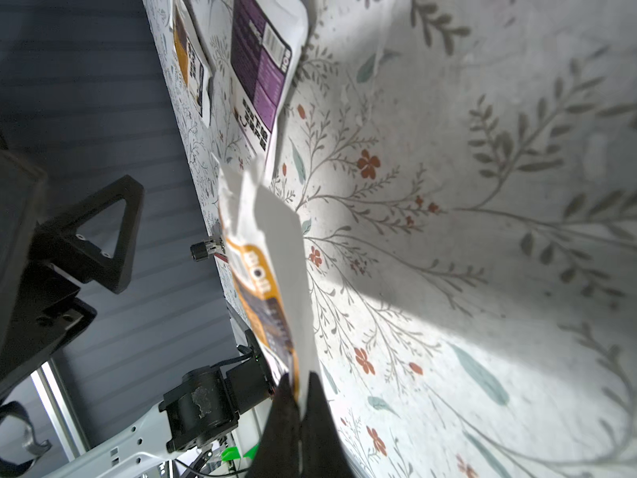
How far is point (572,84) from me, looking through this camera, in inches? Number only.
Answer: 2.7
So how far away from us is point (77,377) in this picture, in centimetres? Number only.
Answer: 54.7
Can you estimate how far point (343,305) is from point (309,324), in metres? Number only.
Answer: 0.107
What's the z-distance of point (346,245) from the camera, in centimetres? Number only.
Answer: 16.7
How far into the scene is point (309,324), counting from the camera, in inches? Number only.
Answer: 3.3
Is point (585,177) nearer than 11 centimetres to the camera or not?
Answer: yes
